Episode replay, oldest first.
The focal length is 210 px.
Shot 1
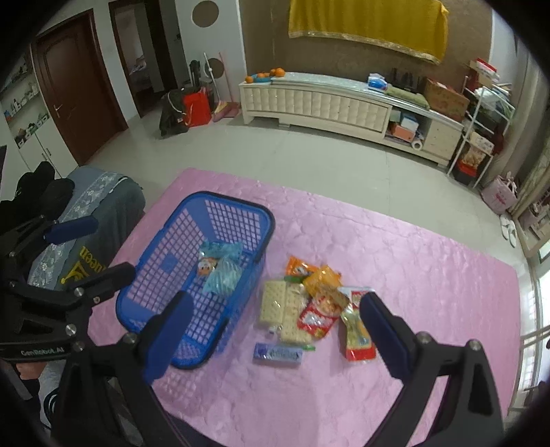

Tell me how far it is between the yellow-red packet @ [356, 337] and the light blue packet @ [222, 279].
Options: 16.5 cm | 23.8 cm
23.8 cm
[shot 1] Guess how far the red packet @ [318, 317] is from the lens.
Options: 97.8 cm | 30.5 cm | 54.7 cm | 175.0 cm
30.5 cm
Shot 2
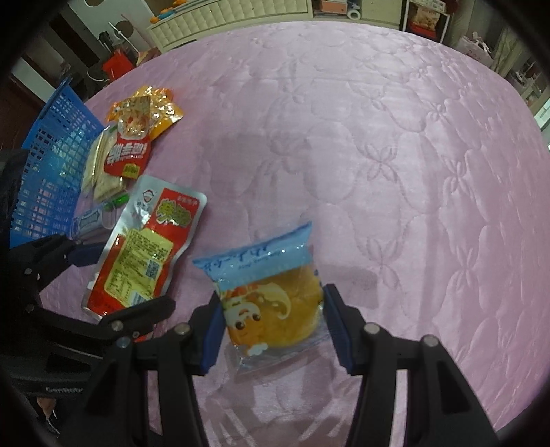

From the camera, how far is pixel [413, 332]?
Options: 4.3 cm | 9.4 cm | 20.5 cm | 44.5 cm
9.4 cm
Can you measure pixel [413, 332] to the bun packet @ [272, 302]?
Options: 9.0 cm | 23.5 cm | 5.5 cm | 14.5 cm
9.0 cm
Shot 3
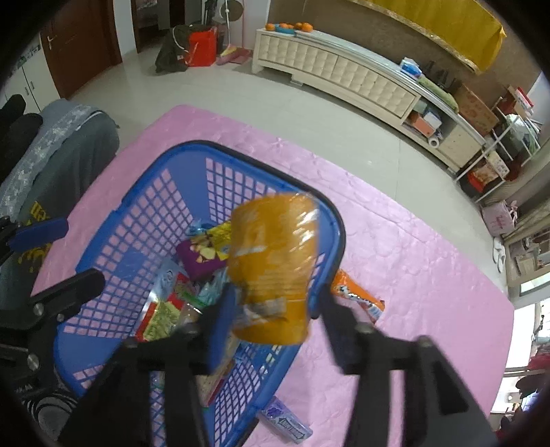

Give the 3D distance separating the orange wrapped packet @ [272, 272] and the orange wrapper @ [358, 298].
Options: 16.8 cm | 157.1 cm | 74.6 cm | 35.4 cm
16.8 cm
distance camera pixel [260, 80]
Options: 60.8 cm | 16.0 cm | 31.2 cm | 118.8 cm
118.8 cm
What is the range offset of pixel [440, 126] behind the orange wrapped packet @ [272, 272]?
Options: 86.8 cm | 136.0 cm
86.8 cm
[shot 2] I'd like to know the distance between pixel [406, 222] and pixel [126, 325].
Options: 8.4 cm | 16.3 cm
16.3 cm
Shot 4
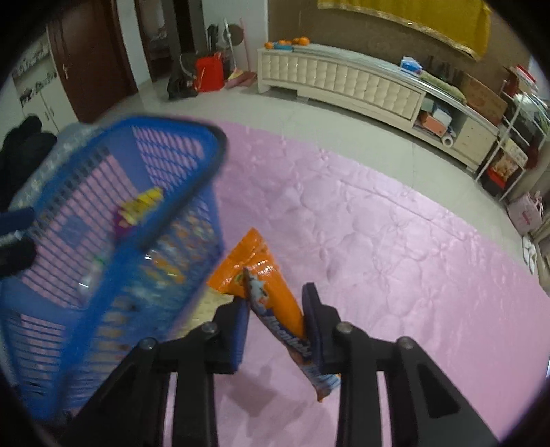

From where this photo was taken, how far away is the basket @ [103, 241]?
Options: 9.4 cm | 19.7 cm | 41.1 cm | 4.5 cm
19.7 cm
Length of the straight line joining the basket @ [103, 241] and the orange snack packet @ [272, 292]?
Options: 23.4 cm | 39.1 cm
23.4 cm
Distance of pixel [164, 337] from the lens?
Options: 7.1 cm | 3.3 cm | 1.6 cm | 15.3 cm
15.3 cm
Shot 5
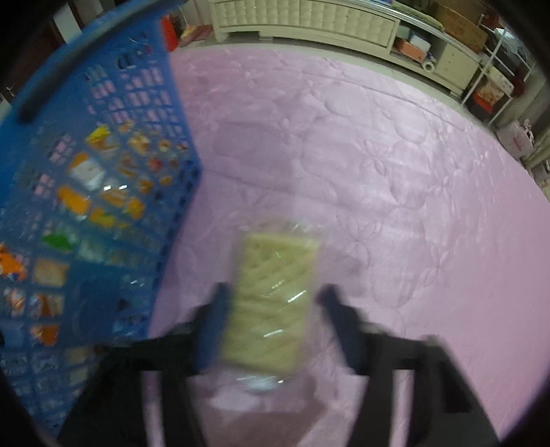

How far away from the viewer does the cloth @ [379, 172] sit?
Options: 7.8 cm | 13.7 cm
13.7 cm
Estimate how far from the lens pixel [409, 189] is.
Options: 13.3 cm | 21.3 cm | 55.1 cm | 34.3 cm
13.3 cm
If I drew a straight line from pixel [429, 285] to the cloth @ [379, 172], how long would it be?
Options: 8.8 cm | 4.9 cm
8.8 cm
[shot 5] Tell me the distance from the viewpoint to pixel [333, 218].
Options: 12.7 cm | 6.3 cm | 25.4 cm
12.7 cm
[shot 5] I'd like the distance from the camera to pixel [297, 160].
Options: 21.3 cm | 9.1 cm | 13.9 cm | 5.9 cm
13.9 cm
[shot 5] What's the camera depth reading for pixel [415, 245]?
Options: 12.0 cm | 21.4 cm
12.0 cm
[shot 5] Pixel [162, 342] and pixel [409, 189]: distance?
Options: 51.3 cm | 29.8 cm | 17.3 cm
17.3 cm
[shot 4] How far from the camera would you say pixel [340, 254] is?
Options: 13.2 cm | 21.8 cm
21.8 cm
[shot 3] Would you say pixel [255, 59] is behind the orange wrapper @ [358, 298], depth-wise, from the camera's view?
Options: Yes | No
Yes
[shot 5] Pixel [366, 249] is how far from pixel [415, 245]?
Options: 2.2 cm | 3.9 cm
3.9 cm
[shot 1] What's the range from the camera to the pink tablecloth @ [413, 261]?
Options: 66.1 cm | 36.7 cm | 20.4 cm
36.7 cm
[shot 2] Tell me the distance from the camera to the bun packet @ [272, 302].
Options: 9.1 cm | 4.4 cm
9.1 cm
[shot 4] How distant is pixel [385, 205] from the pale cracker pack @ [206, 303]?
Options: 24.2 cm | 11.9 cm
24.2 cm
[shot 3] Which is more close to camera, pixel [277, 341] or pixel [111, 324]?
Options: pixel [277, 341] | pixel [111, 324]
pixel [277, 341]
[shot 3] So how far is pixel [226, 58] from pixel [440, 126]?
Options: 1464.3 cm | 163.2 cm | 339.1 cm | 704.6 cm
163.2 cm
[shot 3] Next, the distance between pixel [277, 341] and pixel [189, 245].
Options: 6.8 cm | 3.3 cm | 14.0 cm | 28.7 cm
14.0 cm
